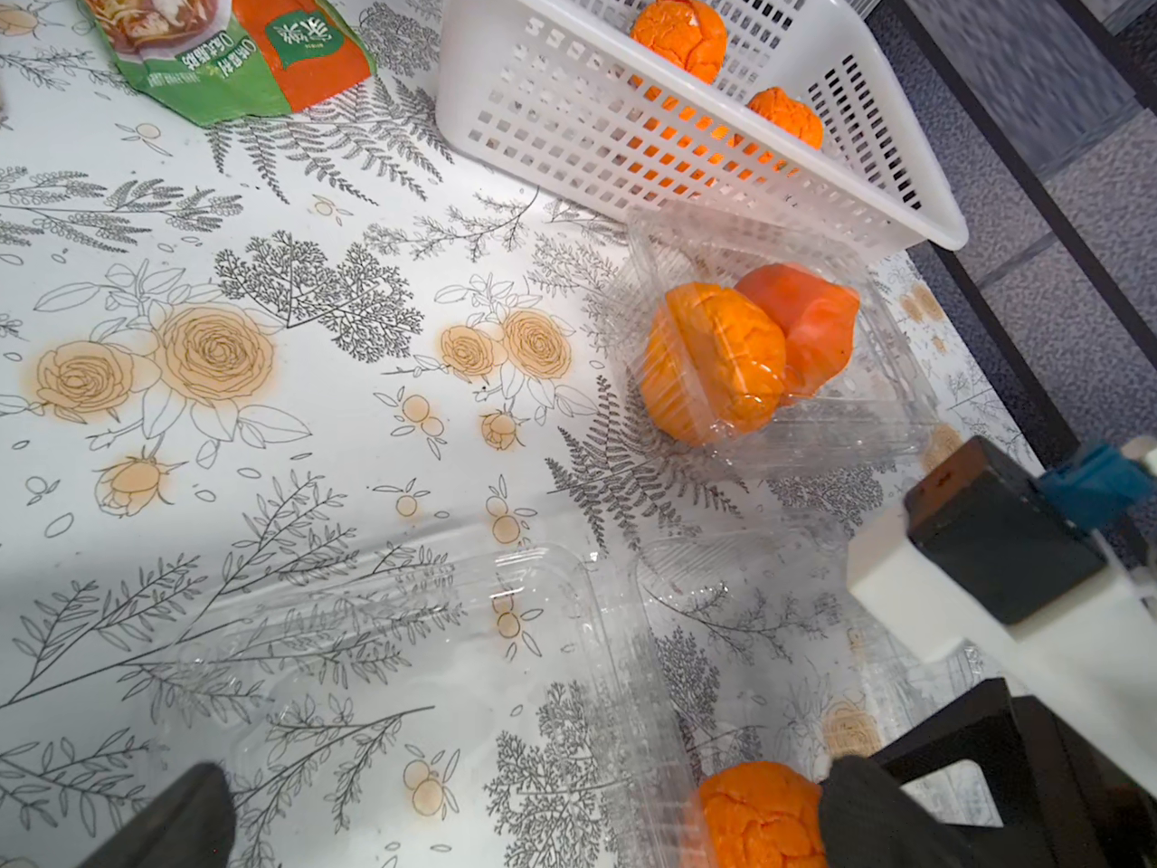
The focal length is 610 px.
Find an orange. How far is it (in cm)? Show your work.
Position in the image: (713, 327)
Edge pixels: (646, 354), (783, 380)
Apparent size = √((783 - 646)² + (380 - 354)²) = 139 px
True size ≈ 6.6 cm
Depth = focal length · true size / apparent size = 610 · 6.6 / 139 = 29.0 cm
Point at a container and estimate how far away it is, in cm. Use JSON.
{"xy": [562, 105], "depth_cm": 30.4}
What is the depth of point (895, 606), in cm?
14.4
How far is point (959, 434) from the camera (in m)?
0.488
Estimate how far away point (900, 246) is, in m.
0.377
